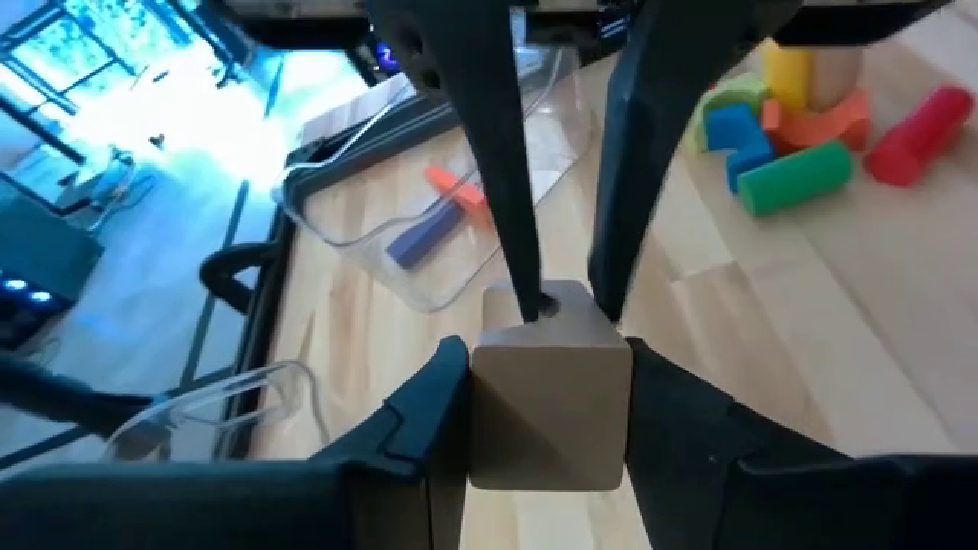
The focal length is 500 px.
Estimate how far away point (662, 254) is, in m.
0.350
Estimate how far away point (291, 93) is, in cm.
313.3
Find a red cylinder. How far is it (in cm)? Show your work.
Location: (897, 161)
Edge pixels: (907, 120), (940, 153)
Size in the image = sqrt((940 - 907)^2 + (153 - 120)^2) = 47 px
Physical size ≈ 2.7 cm
Depth = focal length * physical size / size in the image = 500 * 2.7 / 47 = 28.7 cm
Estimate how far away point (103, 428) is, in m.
1.625
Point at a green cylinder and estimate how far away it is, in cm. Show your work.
Location: (810, 174)
Edge pixels: (788, 157), (803, 200)
Size in the image = sqrt((803 - 788)^2 + (200 - 157)^2) = 46 px
Physical size ≈ 2.9 cm
Depth = focal length * physical size / size in the image = 500 * 2.9 / 46 = 31.5 cm
